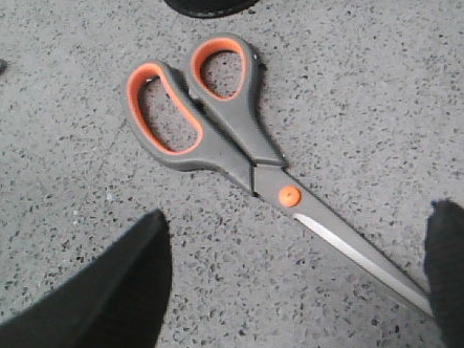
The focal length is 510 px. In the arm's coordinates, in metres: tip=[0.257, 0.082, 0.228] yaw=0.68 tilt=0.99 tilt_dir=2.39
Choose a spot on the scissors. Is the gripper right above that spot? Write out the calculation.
Scissors: at (230, 145)
Where the gripper would land: (362, 340)
Offset right in the image ≈ -0.056 m
Offset up in the image ≈ 0.090 m
Image right, in the arm's axes = (cos(yaw), sin(yaw)) = (cos(0.68), sin(0.68)) = (0.778, 0.629)
Image up, in the arm's axes = (-sin(yaw), cos(yaw)) = (-0.629, 0.778)
Move = offset right × image right + offset up × image up = -0.056 × (0.778, 0.629) + 0.090 × (-0.629, 0.778) = (-0.100, 0.035) m
New position = tip + move = (0.257, 0.082) + (-0.100, 0.035) = (0.157, 0.117) m
Distance to move = √((-0.100)² + 0.035²) = 0.106 m
Lined up (within 0.02 m)? 0.106 ≥ 0.02, so no
